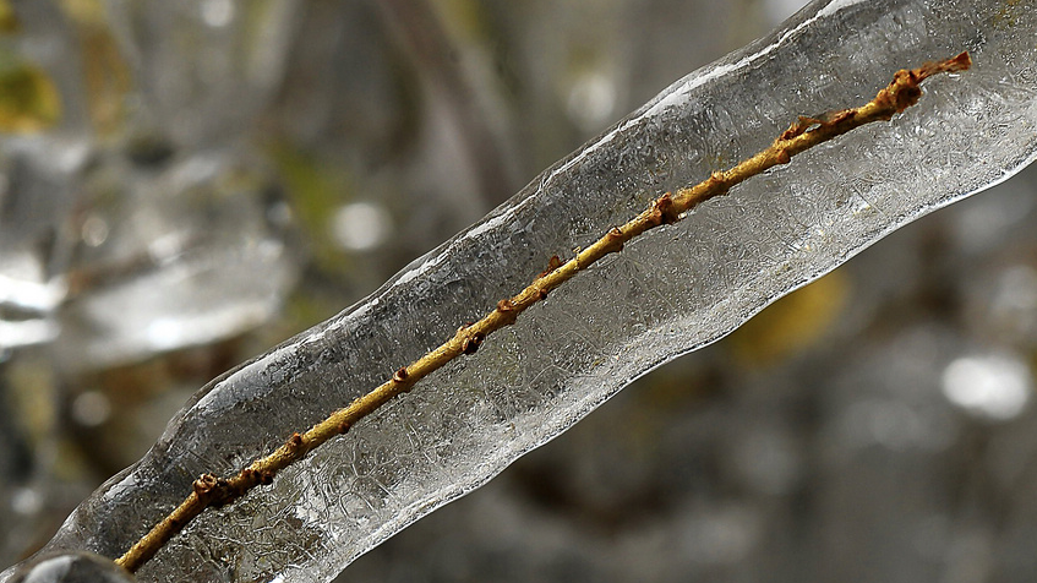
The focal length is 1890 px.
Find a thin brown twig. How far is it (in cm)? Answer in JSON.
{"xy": [529, 297], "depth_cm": 19.0}
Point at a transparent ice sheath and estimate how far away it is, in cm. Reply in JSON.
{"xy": [637, 285], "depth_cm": 19.2}
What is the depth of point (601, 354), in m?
0.194
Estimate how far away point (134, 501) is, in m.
0.199
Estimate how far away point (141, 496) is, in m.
0.199
